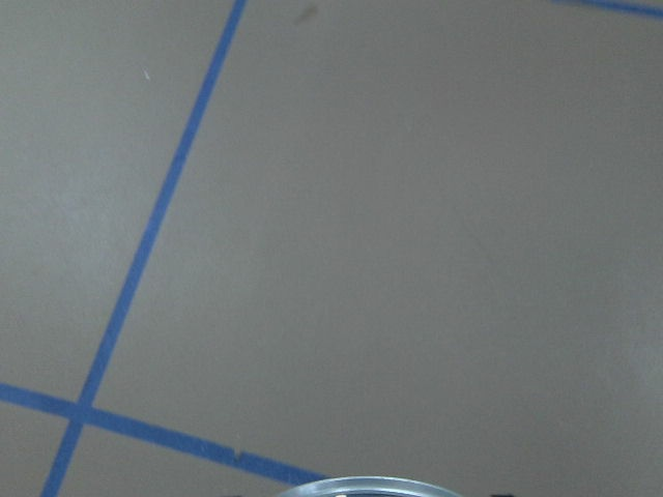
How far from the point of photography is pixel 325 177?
1.232 feet

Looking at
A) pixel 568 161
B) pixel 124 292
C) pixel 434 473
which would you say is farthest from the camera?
pixel 568 161

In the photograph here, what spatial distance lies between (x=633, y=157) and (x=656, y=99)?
0.200ft

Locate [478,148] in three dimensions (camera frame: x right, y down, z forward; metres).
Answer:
(0.116, -0.081, 0.380)

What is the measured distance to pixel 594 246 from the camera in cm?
34.3

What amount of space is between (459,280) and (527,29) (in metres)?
0.24

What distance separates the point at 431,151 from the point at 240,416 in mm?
242

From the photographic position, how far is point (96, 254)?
1.165 feet

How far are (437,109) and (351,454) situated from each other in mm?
273

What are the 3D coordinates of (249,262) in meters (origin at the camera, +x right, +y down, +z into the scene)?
(-0.060, 0.009, 0.349)

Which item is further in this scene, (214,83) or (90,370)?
(214,83)

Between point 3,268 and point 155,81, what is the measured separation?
18.9cm

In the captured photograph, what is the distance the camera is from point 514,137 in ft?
1.25

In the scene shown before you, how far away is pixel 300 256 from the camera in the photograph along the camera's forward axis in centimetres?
35.0

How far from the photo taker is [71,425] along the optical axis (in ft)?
1.01

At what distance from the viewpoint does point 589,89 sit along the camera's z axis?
39.2 cm

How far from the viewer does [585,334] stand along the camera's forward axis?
12.55 inches

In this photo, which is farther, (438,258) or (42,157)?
(42,157)

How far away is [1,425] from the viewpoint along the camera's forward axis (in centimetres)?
31.0

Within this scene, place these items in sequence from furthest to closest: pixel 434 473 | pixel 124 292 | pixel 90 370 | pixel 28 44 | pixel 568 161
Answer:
pixel 28 44 > pixel 568 161 > pixel 124 292 > pixel 90 370 > pixel 434 473

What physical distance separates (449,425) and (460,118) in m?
0.24

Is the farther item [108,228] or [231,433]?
[108,228]

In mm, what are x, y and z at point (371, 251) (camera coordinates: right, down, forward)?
(29, 0, 349)
